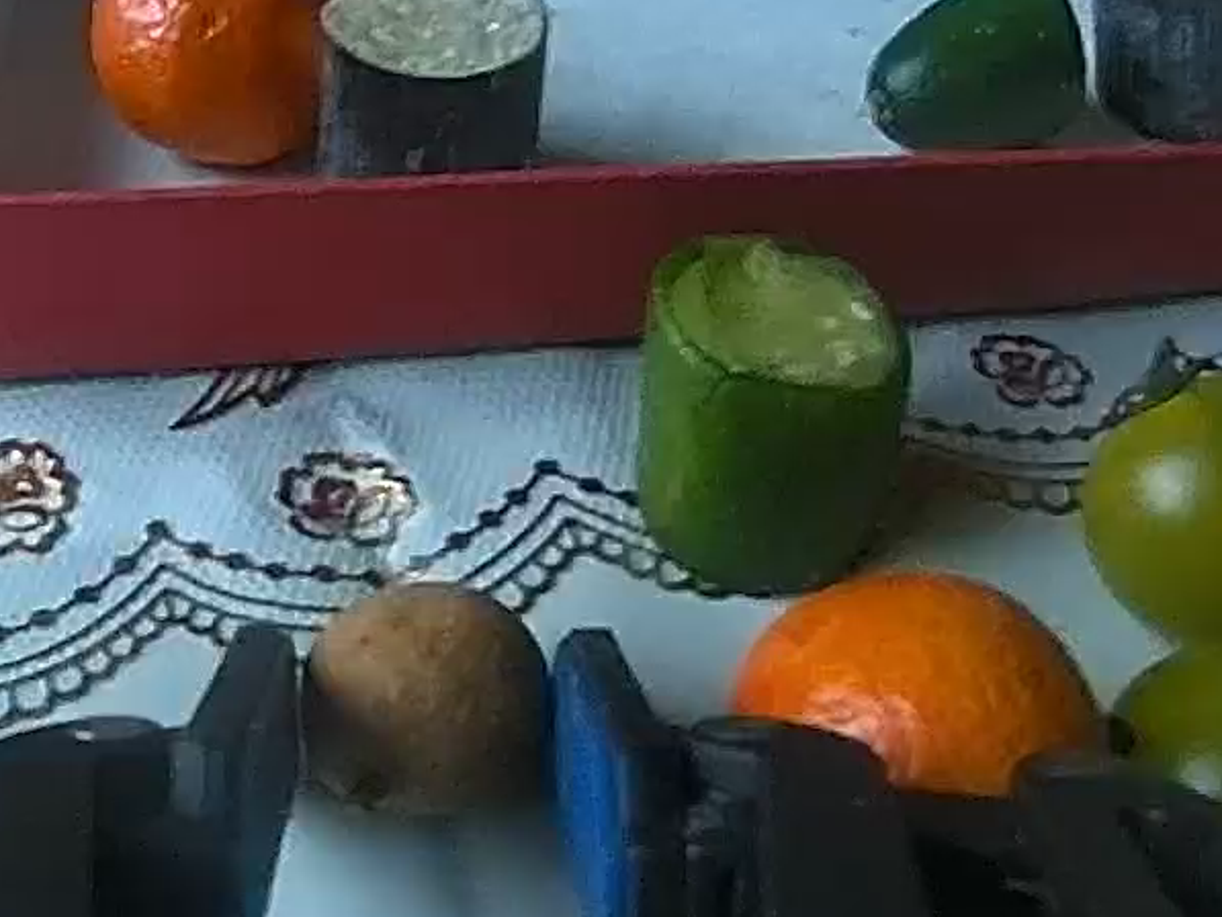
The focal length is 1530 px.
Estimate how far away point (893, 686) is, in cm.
13.1
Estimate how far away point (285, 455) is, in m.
0.20
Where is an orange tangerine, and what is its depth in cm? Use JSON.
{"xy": [907, 684], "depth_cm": 13.1}
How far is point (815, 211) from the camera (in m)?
0.20
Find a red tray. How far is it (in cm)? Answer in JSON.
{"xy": [545, 260], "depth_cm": 20.3}
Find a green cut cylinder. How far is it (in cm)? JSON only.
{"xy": [774, 418], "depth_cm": 17.0}
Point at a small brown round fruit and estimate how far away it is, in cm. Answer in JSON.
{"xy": [426, 705], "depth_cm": 14.9}
